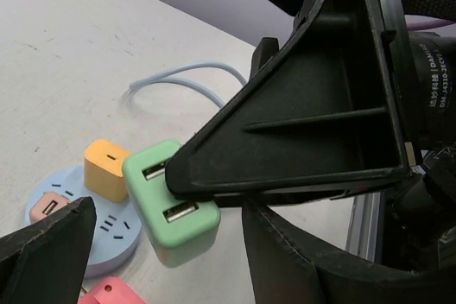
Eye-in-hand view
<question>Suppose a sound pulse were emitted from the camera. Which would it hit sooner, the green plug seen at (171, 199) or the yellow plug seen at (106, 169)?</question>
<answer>The green plug</answer>
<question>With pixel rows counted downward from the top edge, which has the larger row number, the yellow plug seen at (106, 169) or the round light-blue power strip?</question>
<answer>The round light-blue power strip</answer>
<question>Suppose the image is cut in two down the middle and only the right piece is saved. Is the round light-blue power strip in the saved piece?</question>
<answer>No</answer>
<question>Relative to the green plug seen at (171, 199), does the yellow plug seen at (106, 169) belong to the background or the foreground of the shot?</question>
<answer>The background</answer>
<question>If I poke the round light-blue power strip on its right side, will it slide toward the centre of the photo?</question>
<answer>No</answer>
